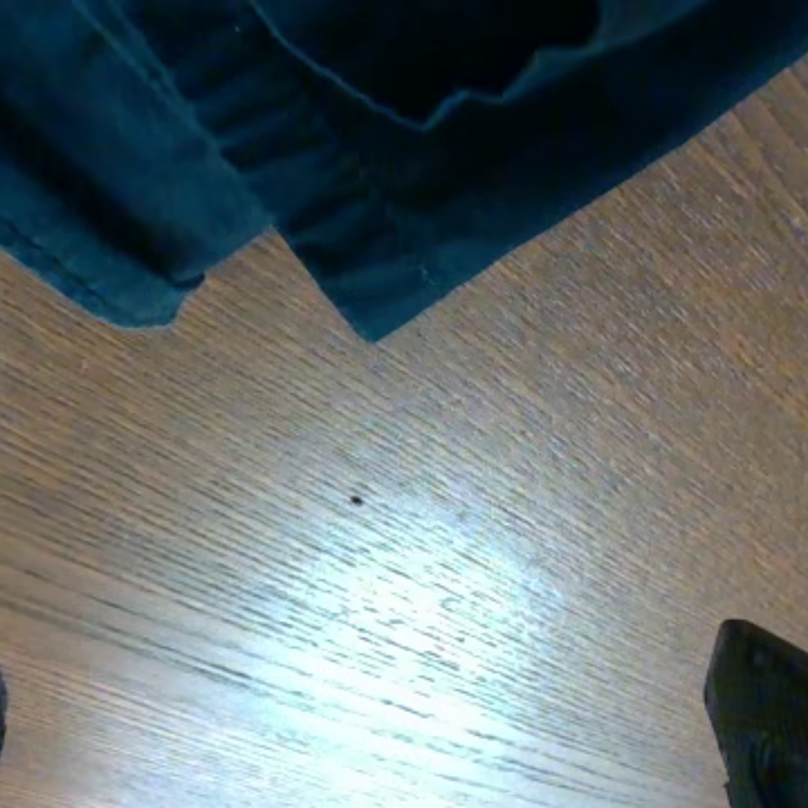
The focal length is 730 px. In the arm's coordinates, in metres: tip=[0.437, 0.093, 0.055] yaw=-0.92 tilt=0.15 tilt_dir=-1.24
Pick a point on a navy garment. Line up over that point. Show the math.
Navy garment: at (131, 131)
Where the gripper would land: (312, 420)
Gap right in the image ≈ -0.023 m
Gap up in the image ≈ 0.062 m
Image right, in the arm's axes = (cos(yaw), sin(yaw)) = (cos(-0.92), sin(-0.92)) = (0.606, -0.796)
Image up, in the arm's axes = (-sin(yaw), cos(yaw)) = (0.796, 0.606)
Move = gap right · image right + gap up · image up = -0.023 · (0.606, -0.796) + 0.062 · (0.796, 0.606) = (0.035, 0.056) m
New position = tip + move = (0.437, 0.093) + (0.035, 0.056) = (0.472, 0.149) m
Distance to move = √(0.035² + 0.056²) = 0.066 m
Already lined up (within 0.02 m)? 0.066 ≥ 0.02, so no
